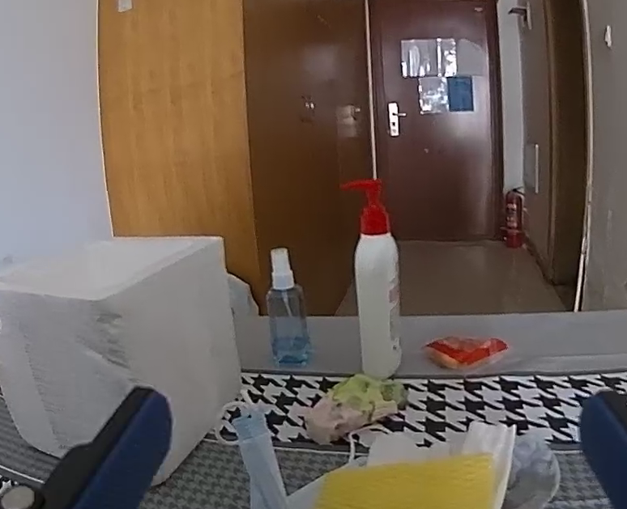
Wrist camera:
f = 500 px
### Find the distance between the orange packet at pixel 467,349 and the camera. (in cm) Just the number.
48.4

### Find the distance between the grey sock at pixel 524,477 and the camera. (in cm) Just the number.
30.5

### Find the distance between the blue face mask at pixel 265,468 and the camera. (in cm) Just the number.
28.3

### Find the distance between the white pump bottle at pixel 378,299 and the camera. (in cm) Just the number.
46.8

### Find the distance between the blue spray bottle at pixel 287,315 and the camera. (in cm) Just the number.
53.0

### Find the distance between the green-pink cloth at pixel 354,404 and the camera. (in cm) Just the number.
41.4

